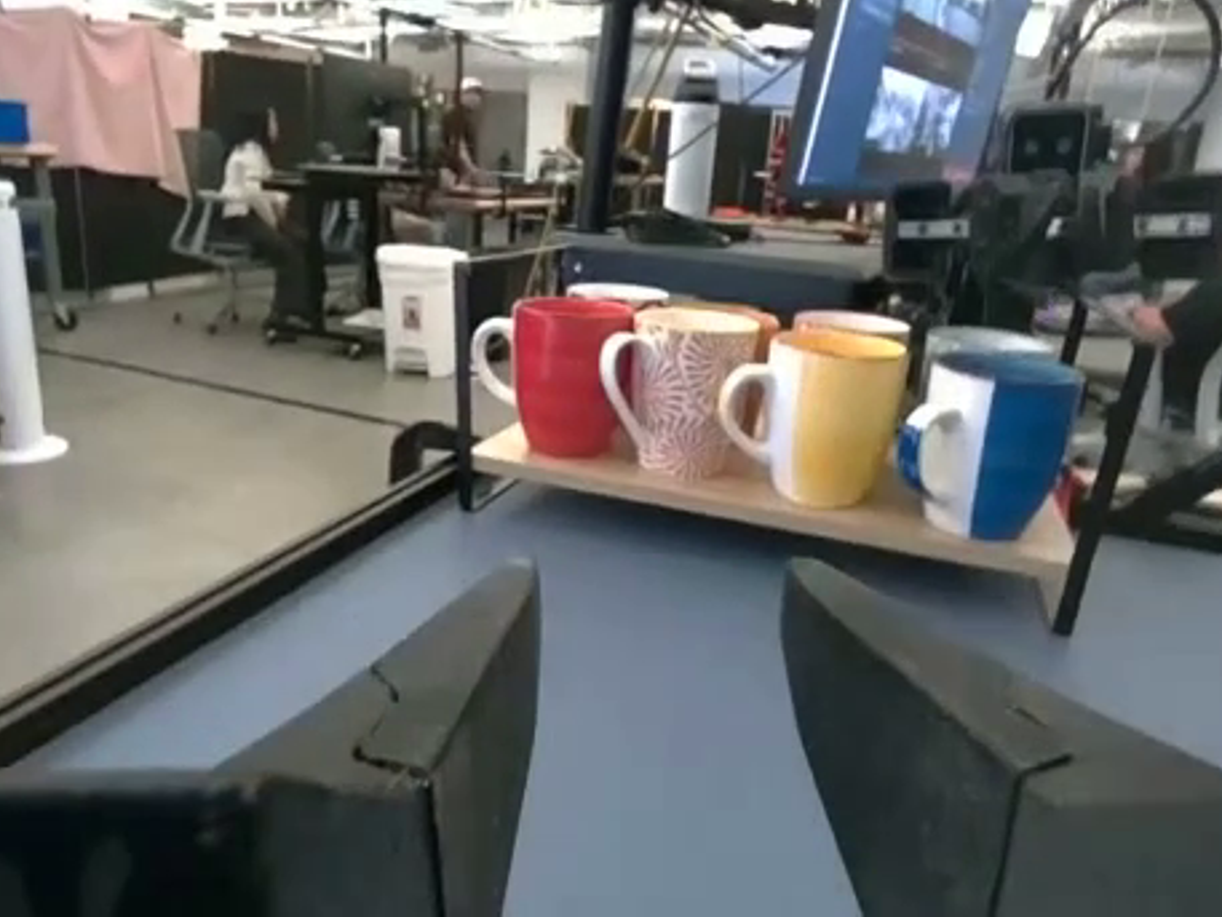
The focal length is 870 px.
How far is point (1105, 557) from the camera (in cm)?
62.2
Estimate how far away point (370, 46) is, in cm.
531.2
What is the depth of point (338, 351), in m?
5.087
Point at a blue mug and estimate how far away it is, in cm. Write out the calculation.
Position in the image: (985, 437)
Edges: (956, 533), (1009, 354)
Span in the image = sqrt((1009 - 956)^2 + (533 - 354)^2) = 187 px
Physical span: about 11.2 cm
Distance = focal length * physical span / span in the image = 870 * 11.2 / 187 = 52.1 cm
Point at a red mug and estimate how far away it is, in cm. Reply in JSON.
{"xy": [557, 330], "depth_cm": 58.5}
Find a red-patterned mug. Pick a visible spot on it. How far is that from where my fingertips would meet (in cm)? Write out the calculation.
Where the fingertips would meet: at (665, 596), depth: about 11.0 cm
Red-patterned mug: at (693, 343), depth: about 56.0 cm
Ahead = object depth - fingertip depth = 56.0 - 11.0 = 45.0 cm
Right of the fingertips: about 6.0 cm
Down from the fingertips: about -8.4 cm
Straight-line distance = sqrt(ahead^2 + right^2 + down^2) = sqrt(45.0^2 + 6.0^2 + (-8.4)^2) = 46.2 cm
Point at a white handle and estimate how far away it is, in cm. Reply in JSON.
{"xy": [747, 378], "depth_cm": 55.3}
